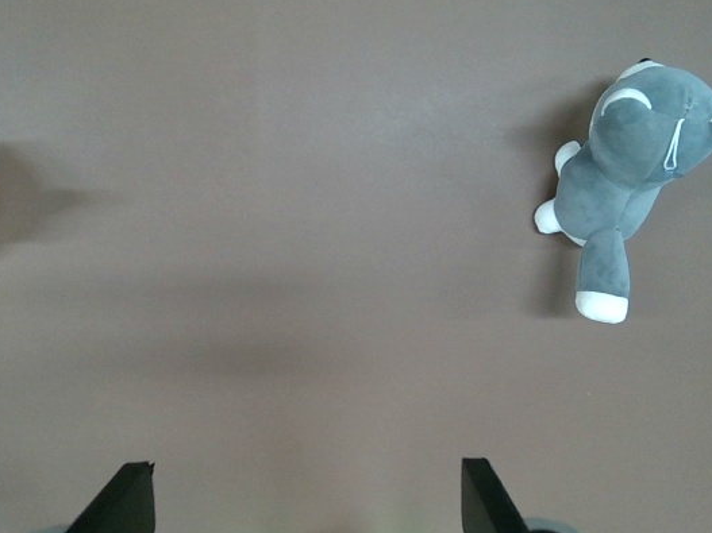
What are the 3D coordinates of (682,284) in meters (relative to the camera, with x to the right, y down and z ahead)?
(0.414, 0.022, 0.669)

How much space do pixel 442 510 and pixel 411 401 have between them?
166mm

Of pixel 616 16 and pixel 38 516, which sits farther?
pixel 38 516

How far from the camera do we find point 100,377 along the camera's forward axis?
26.01 inches

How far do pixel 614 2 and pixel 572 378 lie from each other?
18.04 inches

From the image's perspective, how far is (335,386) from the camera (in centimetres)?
67.4

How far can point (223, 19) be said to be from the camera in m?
0.601

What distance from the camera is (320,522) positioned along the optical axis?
2.306 feet

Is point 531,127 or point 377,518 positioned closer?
point 531,127

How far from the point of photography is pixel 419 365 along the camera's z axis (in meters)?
0.673

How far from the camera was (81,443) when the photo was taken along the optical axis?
67.3 centimetres

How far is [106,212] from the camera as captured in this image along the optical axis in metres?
0.629

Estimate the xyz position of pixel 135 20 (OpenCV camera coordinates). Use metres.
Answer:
(-0.254, -0.283, 0.597)

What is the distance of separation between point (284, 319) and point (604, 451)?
0.464m

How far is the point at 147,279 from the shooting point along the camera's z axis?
643 millimetres

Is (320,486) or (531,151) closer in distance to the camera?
(531,151)

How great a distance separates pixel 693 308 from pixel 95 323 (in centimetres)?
76.3

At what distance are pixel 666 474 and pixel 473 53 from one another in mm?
611

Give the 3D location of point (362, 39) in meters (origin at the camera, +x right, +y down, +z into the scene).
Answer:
(0.007, -0.263, 0.609)

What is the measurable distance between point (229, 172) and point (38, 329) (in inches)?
12.52

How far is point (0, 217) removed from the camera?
62.5 cm
